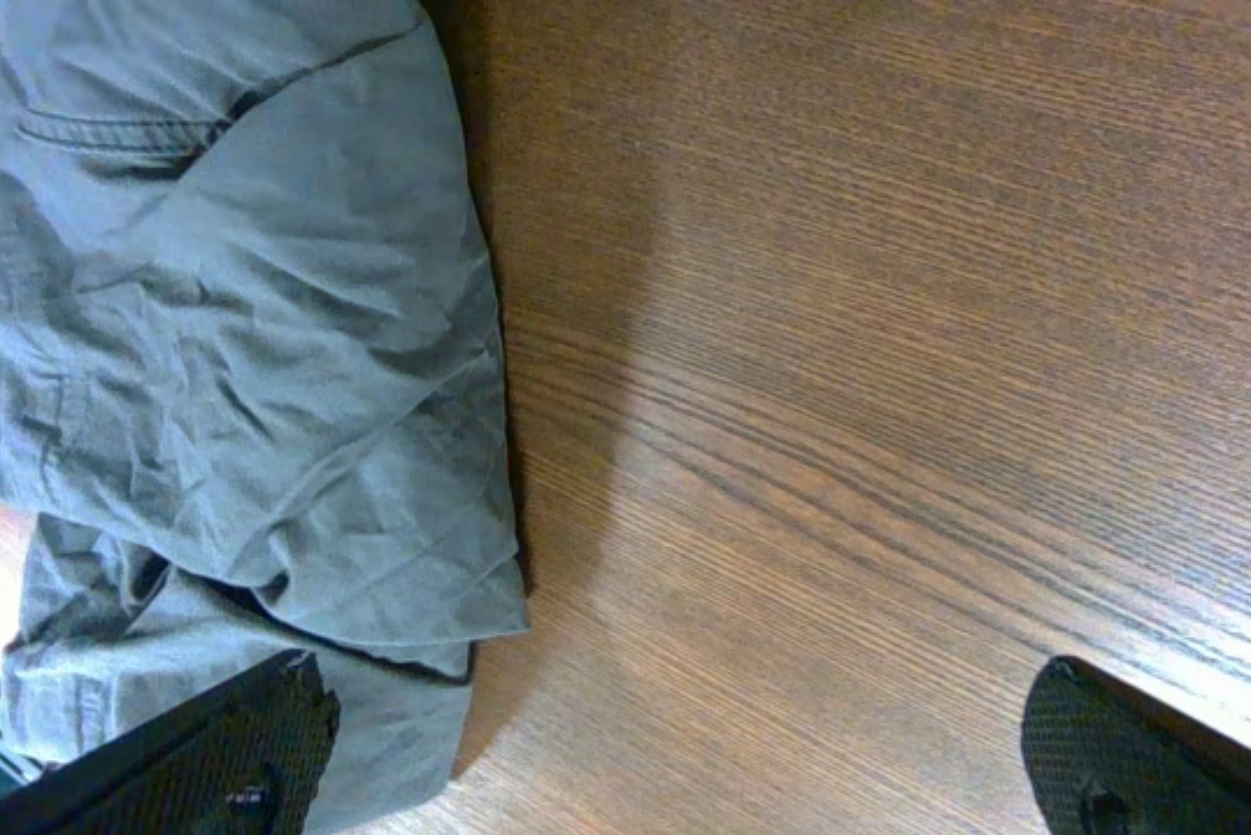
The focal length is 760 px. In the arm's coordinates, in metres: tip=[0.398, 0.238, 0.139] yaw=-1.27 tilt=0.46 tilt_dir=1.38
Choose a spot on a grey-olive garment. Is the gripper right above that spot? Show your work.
Grey-olive garment: at (222, 303)
Where the gripper would land: (874, 435)
Error right in the image ≈ -0.200 m
Error up in the image ≈ 0.038 m
Image right, in the arm's axes = (cos(yaw), sin(yaw)) = (cos(-1.27), sin(-1.27)) = (0.296, -0.955)
Image up, in the arm's axes = (-sin(yaw), cos(yaw)) = (0.955, 0.296)
Move = error right × image right + error up × image up = -0.200 × (0.296, -0.955) + 0.038 × (0.955, 0.296) = (-0.023, 0.202) m
Goal = tip + move = (0.398, 0.238) + (-0.023, 0.202) = (0.375, 0.440) m
Length of the move = √((-0.023)² + 0.202²) = 0.203 m
Lined up (within 0.02 m)? 0.203 ≥ 0.02, so no
